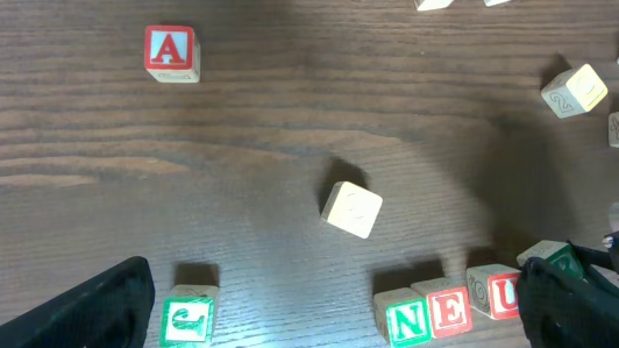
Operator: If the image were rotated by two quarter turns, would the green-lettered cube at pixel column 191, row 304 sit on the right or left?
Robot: right
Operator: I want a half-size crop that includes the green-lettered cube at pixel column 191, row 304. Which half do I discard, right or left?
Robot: right
